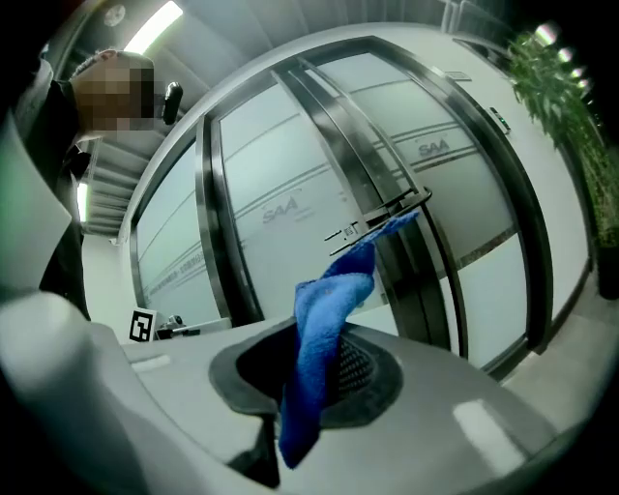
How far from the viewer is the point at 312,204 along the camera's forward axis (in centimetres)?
62.9

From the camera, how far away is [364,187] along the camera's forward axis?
560mm

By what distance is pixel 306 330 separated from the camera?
0.089 meters

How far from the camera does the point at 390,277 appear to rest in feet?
1.697

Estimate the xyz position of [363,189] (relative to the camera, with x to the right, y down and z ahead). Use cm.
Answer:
(21.0, -24.2, 56.1)

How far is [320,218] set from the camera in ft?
2.024

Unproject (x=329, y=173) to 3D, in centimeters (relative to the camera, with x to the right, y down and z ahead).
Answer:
(7.7, -33.4, 61.5)

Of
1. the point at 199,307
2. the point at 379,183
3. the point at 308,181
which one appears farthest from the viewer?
the point at 199,307

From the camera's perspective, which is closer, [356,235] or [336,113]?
[356,235]

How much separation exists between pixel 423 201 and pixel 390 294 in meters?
0.357

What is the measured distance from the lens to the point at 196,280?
0.846 meters

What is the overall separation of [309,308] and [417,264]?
0.565m

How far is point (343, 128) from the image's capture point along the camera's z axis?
0.595 meters

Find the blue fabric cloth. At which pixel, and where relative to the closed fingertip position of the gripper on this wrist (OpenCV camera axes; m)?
(327, 320), offset (0.017, -0.006, -0.018)

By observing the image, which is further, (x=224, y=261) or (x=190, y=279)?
(x=190, y=279)

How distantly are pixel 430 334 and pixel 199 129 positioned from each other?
2005mm

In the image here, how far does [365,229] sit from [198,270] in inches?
40.84

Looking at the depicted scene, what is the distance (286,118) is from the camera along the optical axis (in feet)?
2.289
